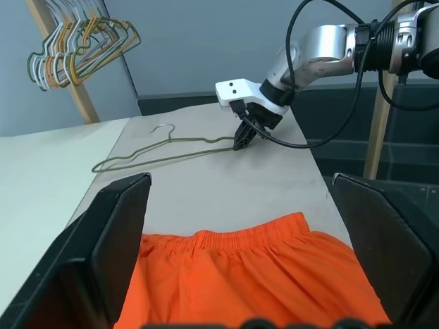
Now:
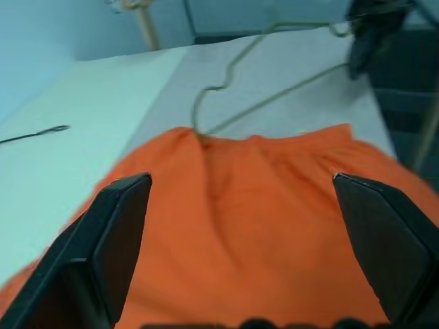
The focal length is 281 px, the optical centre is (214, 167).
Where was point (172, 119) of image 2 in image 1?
hidden
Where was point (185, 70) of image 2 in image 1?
[125, 146]
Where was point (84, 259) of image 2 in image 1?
on the gripper
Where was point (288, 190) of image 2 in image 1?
[245, 306]
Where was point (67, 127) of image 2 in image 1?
out of view
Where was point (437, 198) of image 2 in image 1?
hidden
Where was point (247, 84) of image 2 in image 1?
[191, 161]
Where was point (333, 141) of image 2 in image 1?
[288, 233]
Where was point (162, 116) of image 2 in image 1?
hidden
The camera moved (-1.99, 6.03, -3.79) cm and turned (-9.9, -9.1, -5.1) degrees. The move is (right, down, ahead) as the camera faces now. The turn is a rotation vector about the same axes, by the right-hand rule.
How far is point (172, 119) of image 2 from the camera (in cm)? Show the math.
Match in image 1: hidden, so can't triangulate
Estimated depth ≈ 49.9 cm
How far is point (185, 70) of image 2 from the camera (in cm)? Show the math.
Match in image 1: (125, 146)
Lens distortion: small
With the camera's turn undone = (125, 146) rotated by (9.9, 9.1, 5.1) degrees = (175, 92)
Disparity in y = 92 − 70 = 22 px
Pixels from centre = 92 − 167 = -75 px
Depth = (focal length × move down − pixels from centre × move ahead) ÷ disparity = (281 × 6.03 − (-75) × (-3.79)) ÷ 22 = (1694.43 − 284.25) ÷ 22 = 1410.18 ÷ 22 = 64.1 cm
